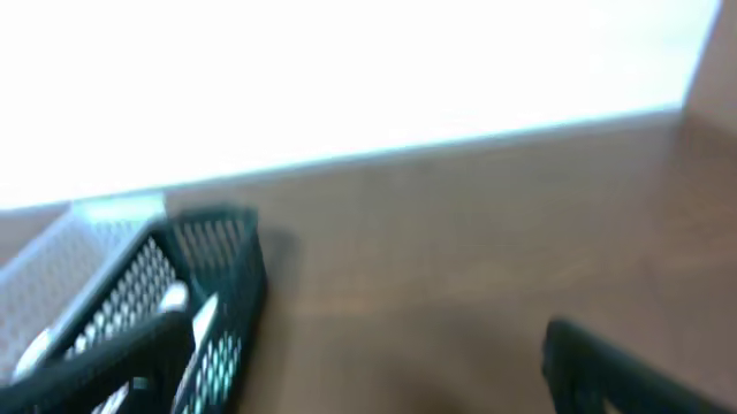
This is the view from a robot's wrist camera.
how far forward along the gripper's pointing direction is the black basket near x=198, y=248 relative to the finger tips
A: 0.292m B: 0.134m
A
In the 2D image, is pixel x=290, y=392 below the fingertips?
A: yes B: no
A
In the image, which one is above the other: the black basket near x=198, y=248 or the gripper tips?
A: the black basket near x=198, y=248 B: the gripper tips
A
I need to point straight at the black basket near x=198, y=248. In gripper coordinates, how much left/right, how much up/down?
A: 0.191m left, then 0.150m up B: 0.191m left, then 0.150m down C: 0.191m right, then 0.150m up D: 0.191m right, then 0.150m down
B
